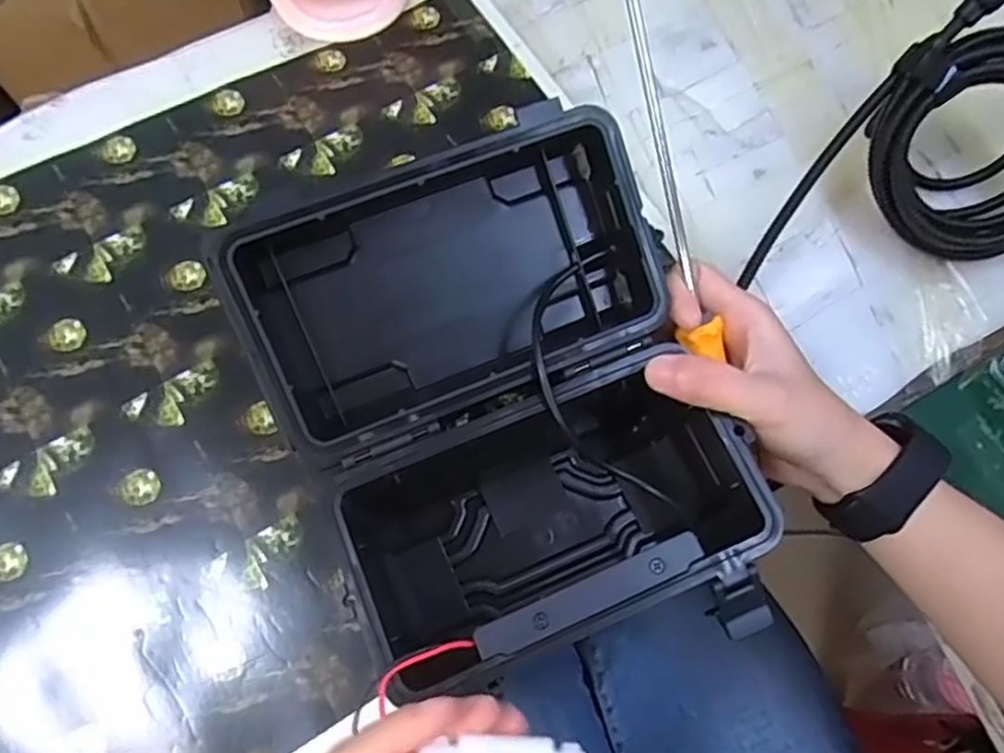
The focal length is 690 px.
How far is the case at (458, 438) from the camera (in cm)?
31.4
